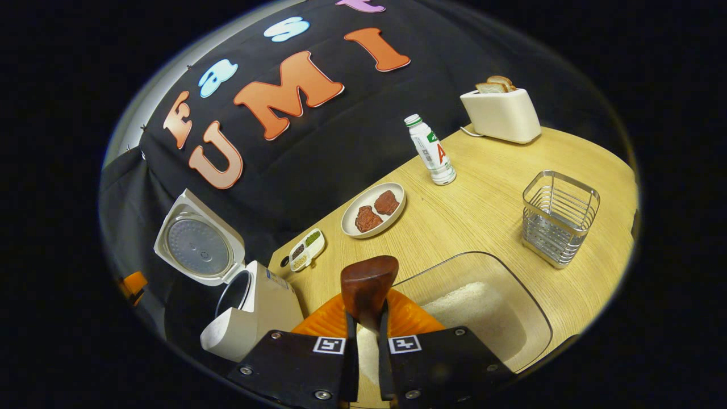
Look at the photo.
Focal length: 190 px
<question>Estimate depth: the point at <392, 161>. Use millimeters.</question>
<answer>around 722 millimeters</answer>
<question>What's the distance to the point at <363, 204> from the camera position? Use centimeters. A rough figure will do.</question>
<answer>around 58 centimeters</answer>
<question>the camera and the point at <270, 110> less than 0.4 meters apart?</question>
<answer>nope</answer>
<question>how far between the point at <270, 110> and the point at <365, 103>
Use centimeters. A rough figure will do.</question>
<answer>around 37 centimeters</answer>
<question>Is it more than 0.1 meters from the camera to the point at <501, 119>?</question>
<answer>yep</answer>
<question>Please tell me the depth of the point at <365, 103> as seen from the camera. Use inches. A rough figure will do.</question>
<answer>around 22 inches</answer>
